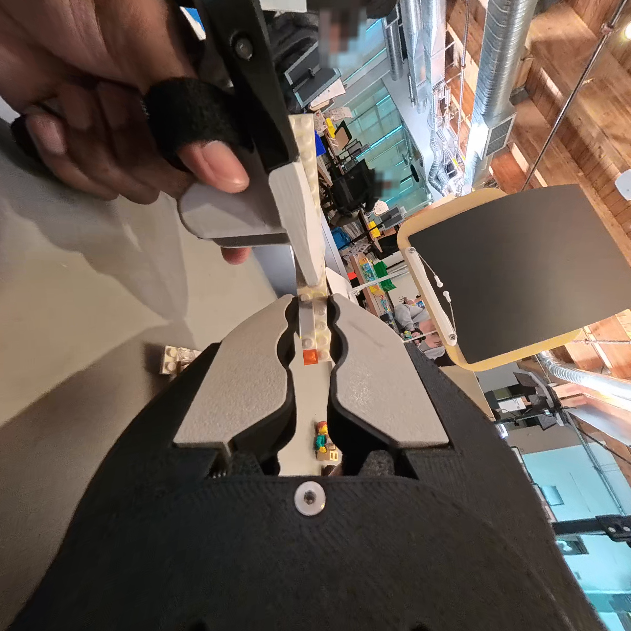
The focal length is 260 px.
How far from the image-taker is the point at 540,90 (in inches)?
139.47

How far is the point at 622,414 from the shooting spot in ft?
12.86

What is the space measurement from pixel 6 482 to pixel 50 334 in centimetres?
5.6

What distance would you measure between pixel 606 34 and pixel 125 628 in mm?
3543

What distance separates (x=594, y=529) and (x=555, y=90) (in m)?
4.88

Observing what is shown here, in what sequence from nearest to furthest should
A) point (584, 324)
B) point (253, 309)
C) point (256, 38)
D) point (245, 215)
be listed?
1. point (256, 38)
2. point (245, 215)
3. point (253, 309)
4. point (584, 324)

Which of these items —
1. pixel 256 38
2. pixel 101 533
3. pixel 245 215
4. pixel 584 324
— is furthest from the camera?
pixel 584 324

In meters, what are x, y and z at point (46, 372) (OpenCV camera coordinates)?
(-0.111, 0.024, 0.110)

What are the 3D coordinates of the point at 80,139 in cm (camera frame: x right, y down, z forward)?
(-10.1, -7.6, 11.4)

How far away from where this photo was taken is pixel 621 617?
14.401ft

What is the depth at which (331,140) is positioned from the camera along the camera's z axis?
4.77 meters

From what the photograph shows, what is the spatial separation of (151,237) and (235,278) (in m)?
0.08

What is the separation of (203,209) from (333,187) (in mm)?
4500

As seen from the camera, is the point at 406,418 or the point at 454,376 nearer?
the point at 406,418

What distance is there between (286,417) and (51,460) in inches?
3.99

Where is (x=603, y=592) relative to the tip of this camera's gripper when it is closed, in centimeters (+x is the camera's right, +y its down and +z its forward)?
(514.8, 496.1, 459.1)

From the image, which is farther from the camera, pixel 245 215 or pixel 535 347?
pixel 535 347

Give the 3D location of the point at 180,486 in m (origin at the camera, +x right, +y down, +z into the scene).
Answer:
(-0.028, 0.036, 0.055)

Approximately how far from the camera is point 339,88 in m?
2.72

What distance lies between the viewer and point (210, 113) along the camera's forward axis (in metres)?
0.10

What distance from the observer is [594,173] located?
3302mm

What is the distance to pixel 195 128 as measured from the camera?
3.79 inches

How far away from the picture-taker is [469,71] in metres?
4.34

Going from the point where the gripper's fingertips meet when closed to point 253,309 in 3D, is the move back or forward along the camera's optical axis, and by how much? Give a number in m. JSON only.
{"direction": "forward", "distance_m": 0.113}

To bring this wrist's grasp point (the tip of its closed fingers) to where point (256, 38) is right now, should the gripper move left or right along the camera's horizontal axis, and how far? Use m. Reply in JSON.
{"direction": "left", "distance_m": 0.019}

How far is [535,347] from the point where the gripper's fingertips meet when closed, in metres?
0.53

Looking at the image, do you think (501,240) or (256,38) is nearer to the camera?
(256,38)
